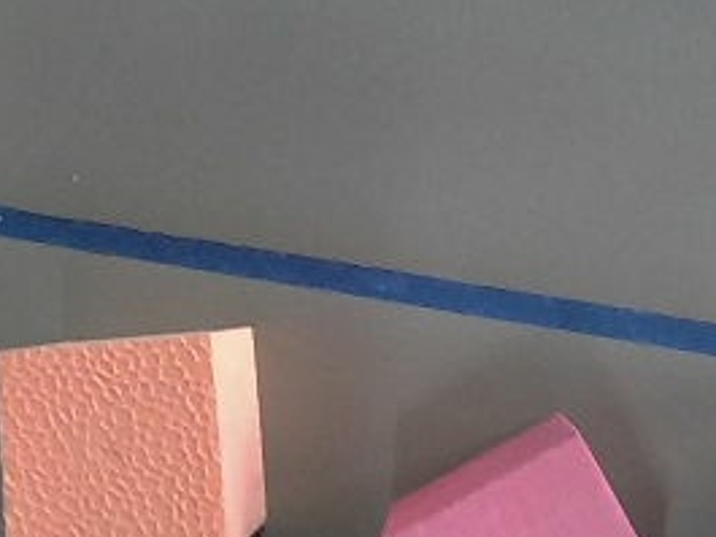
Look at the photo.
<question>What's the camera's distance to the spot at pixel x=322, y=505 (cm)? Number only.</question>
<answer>38.9</answer>
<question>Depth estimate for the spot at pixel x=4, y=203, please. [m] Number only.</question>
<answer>0.398</answer>
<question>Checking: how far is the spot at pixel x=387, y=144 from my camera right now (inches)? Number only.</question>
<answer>15.3</answer>
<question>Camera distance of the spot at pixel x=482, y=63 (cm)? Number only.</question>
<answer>38.7</answer>
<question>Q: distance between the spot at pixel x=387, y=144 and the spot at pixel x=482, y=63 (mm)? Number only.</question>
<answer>39</answer>
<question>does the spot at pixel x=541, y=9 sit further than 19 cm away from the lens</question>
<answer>Yep</answer>
